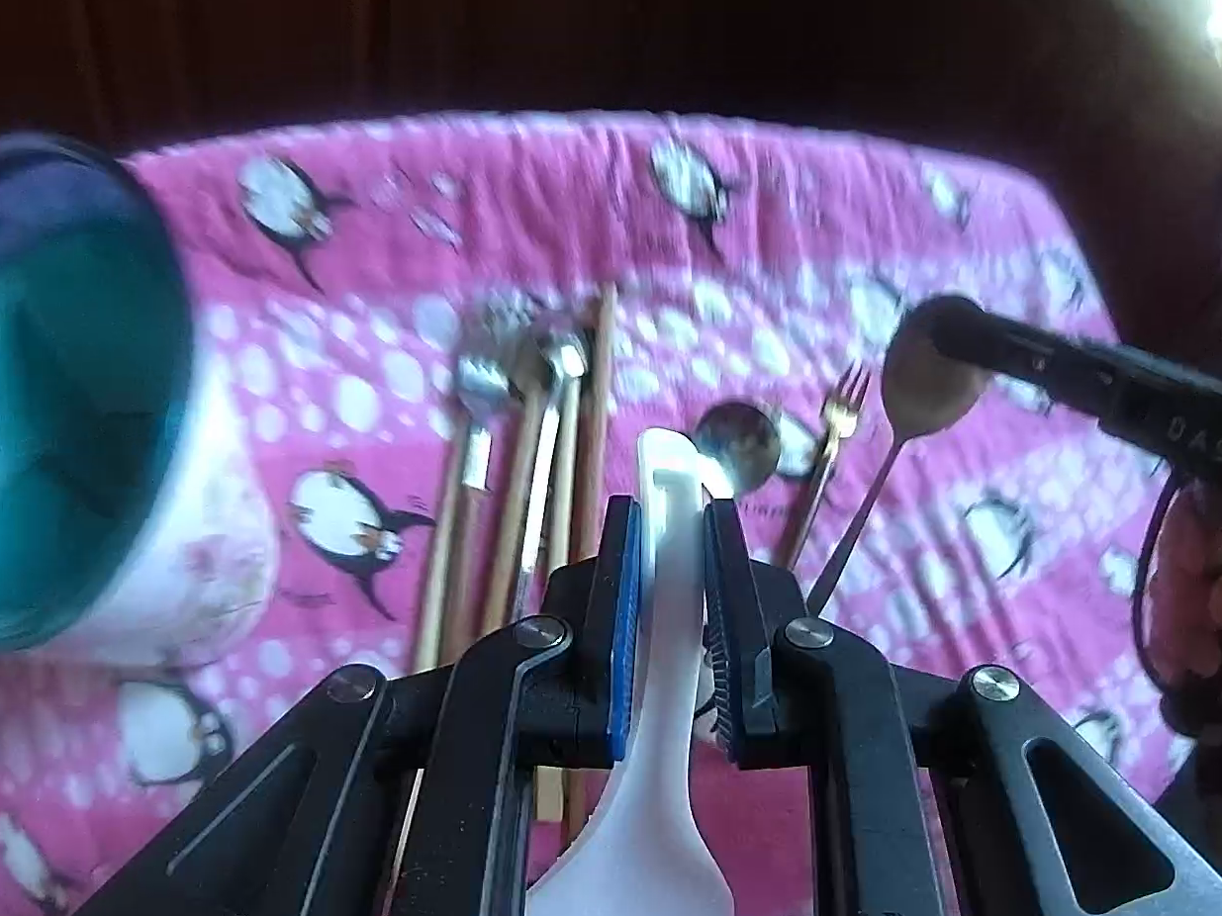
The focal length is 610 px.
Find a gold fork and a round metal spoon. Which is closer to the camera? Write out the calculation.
Gold fork: at (843, 403), depth: about 29.5 cm
Round metal spoon: at (738, 438), depth: about 26.5 cm
Compare the depths: 26.5 < 29.5
Closer: round metal spoon
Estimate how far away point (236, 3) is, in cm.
49.2
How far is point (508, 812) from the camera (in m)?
0.050
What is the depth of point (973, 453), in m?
0.300
